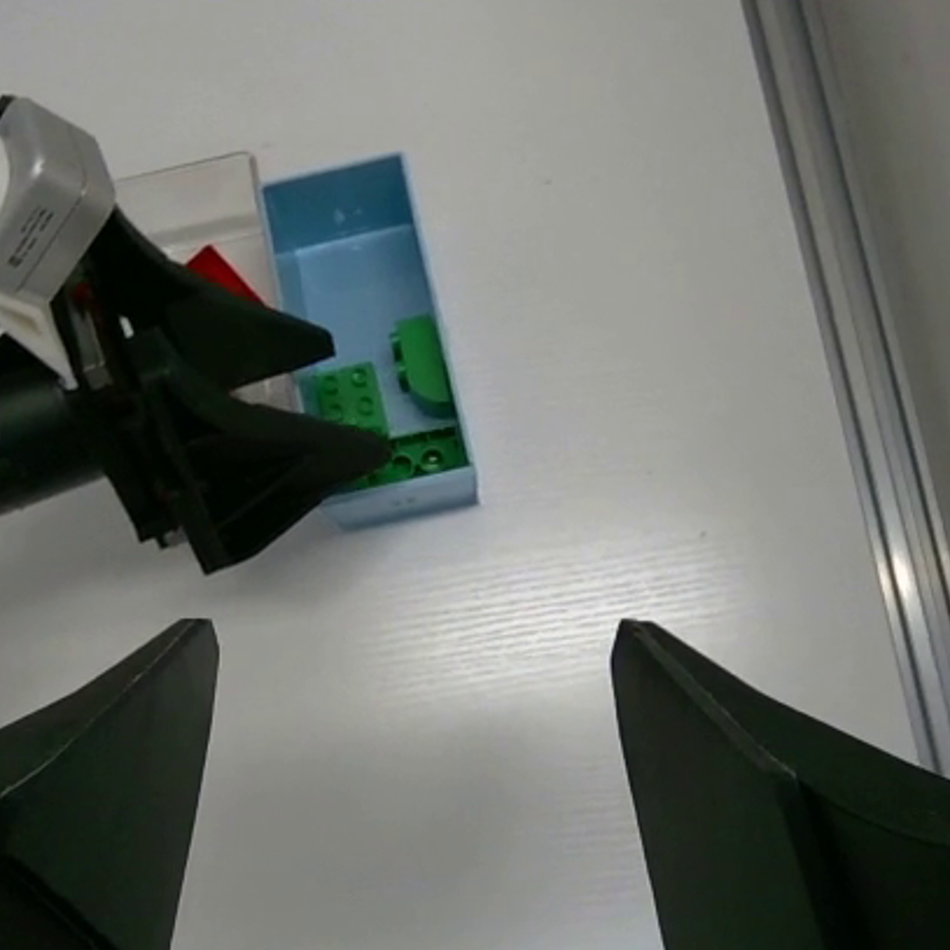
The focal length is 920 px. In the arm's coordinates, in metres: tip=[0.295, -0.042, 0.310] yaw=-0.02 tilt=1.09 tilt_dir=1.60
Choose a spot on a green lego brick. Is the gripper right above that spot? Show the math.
Green lego brick: at (416, 337)
Where the gripper would land: (481, 689)
Offset right in the picture ~ -0.027 m
Offset up in the picture ~ 0.173 m
Picture right, in the arm's axes = (cos(yaw), sin(yaw)) = (cos(-0.02), sin(-0.02)) = (1.000, -0.020)
Picture up, in the arm's axes = (-sin(yaw), cos(yaw)) = (0.020, 1.000)
Move = offset right * picture right + offset up * picture up = -0.027 * (1.000, -0.020) + 0.173 * (0.020, 1.000) = (-0.024, 0.174) m
New position = tip + move = (0.295, -0.042) + (-0.024, 0.174) = (0.271, 0.132) m
Length of the move = sqrt((-0.024)**2 + 0.174**2) = 0.176 m
Lined up (within 0.02 m)? 0.176 >= 0.02, so no
